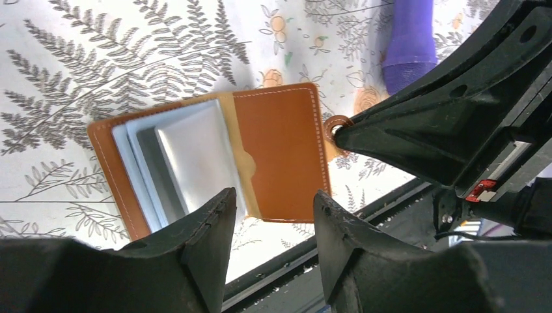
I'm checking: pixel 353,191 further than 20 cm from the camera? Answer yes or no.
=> Yes
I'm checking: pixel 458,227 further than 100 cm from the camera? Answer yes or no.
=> No
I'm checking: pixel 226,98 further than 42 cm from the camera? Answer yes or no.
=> No
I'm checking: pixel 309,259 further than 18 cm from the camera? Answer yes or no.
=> Yes
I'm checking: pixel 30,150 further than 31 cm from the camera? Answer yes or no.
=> No
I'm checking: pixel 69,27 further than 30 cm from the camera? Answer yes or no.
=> No
